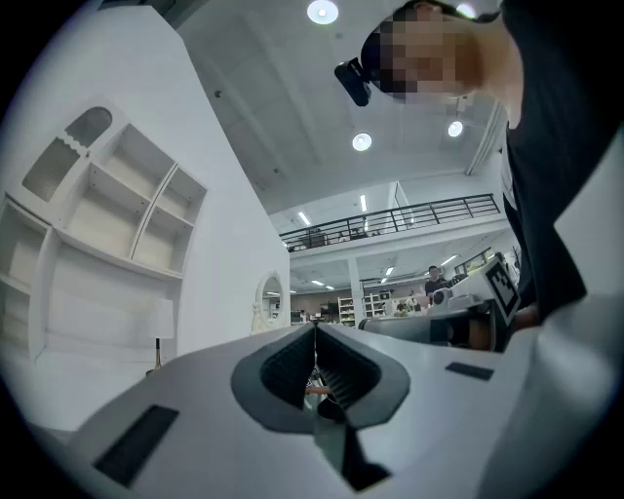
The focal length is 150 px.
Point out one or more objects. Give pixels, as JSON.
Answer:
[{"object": "lamp", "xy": [158, 332]}]

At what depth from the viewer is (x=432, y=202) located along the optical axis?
3.610m

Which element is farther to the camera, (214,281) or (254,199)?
(254,199)

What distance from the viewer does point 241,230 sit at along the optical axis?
4.747 ft

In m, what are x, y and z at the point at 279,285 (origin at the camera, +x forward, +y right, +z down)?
(1.933, -0.468, 0.480)

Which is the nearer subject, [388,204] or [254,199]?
[254,199]

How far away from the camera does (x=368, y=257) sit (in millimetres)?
3874

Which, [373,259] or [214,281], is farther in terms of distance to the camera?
[373,259]

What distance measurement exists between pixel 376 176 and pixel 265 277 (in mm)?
5111

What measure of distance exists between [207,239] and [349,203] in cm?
523.0

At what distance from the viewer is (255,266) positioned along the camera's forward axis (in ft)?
5.188

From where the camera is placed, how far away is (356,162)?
4442 mm

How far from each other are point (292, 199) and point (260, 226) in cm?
401.4

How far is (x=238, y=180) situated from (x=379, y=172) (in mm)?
4895

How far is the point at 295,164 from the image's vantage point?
4676 millimetres

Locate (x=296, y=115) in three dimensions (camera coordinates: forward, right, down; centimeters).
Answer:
(334.5, -48.6, -396.2)

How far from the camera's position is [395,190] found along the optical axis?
16.217ft

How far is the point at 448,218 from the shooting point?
3.343 meters
